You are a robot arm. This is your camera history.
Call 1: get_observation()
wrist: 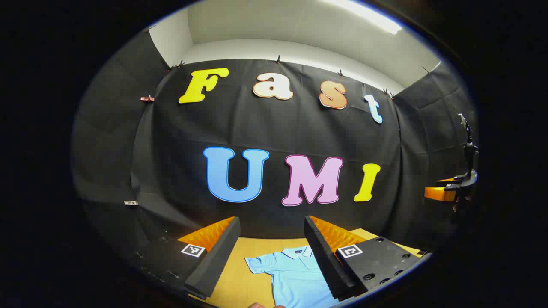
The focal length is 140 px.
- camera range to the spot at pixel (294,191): 70.9 centimeters
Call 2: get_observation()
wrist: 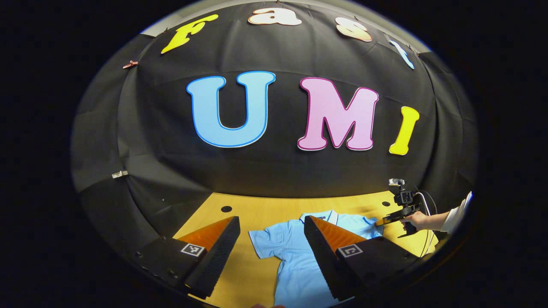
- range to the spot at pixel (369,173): 58.2 centimeters
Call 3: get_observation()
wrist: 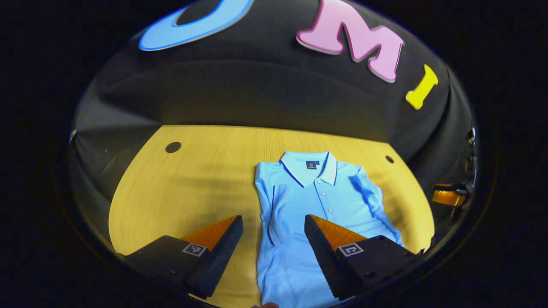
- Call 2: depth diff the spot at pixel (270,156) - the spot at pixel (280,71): 14.1 centimeters
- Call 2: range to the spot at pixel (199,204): 58.0 centimeters
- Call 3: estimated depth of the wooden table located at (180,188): 25.0 centimeters
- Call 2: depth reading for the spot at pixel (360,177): 59.5 centimeters
